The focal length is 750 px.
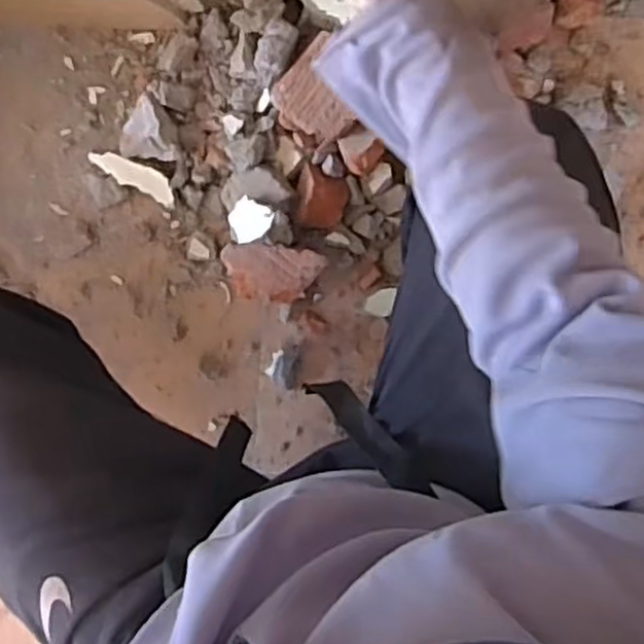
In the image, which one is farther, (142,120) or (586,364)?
(142,120)

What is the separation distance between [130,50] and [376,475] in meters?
0.52

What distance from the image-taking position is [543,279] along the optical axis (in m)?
0.38

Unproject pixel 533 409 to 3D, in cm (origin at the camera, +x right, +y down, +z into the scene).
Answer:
(10.4, 4.3, 38.0)

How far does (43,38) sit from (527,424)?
64.6 cm

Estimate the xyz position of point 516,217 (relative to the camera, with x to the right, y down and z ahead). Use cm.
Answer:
(9.8, -5.3, 38.2)

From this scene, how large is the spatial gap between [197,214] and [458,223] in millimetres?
430

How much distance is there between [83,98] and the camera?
76.4 cm

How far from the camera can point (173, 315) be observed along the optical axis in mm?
786

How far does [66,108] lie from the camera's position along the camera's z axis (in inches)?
30.05

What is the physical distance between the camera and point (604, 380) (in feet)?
1.14

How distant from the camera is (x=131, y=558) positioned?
513 millimetres

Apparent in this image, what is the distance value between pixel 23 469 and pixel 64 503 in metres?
0.04

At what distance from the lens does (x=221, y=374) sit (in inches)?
31.08

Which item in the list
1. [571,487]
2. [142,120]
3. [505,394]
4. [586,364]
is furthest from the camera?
[142,120]

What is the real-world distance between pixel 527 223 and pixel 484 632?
0.21m

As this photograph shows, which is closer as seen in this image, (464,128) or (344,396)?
(464,128)

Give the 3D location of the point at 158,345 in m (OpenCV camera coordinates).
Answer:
(-0.174, 0.024, 0.788)

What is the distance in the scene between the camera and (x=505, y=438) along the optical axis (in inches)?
15.90

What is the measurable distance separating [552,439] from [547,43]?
21.30 inches

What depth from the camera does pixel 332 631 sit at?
27.4 centimetres

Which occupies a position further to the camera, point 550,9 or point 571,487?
point 550,9

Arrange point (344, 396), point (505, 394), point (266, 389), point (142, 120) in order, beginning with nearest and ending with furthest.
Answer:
point (505, 394), point (344, 396), point (142, 120), point (266, 389)
